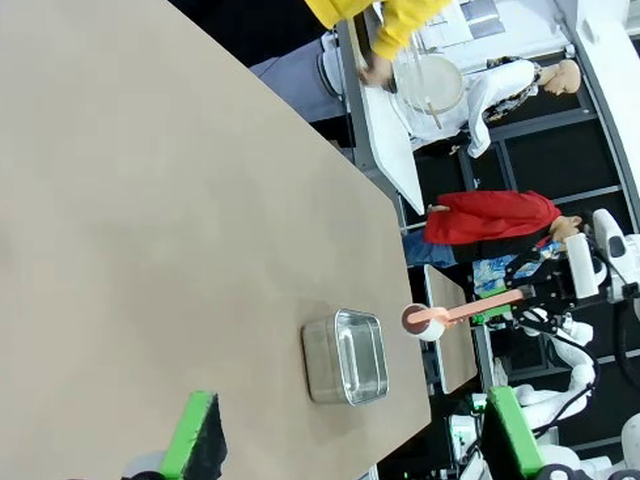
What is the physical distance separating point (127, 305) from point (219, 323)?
0.121 meters

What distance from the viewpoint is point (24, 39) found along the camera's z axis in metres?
0.297

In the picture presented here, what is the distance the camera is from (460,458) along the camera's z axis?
1948 millimetres

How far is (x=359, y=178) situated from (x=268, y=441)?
667 mm

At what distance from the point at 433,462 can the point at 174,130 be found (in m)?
1.895

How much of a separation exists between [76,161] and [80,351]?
0.144 meters

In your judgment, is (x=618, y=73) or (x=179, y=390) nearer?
(x=179, y=390)

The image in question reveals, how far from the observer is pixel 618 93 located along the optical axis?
12.979 ft

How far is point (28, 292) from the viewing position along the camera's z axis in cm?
27.0

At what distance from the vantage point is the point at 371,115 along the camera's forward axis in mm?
1362

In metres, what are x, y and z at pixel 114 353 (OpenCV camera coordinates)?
(-0.154, 0.083, 0.326)

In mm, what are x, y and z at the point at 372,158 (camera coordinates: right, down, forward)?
(147, -232, 1336)

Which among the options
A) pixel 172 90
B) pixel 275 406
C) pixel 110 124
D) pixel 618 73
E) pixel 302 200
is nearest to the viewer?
pixel 110 124

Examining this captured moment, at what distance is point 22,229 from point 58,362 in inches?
3.62

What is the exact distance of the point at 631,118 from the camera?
387.8 cm

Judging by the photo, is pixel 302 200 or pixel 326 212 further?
pixel 326 212

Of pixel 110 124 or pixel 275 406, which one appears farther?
pixel 275 406

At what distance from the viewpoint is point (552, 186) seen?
4.389 m

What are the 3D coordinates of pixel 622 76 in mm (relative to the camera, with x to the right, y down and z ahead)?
(3032, -1721, 3961)

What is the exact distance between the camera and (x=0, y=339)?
24.2cm

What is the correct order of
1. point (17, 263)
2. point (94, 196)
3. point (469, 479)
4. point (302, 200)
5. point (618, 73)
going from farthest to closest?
point (618, 73) > point (469, 479) > point (302, 200) > point (94, 196) > point (17, 263)

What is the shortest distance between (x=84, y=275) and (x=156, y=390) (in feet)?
0.359

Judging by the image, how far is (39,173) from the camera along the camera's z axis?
0.300 m
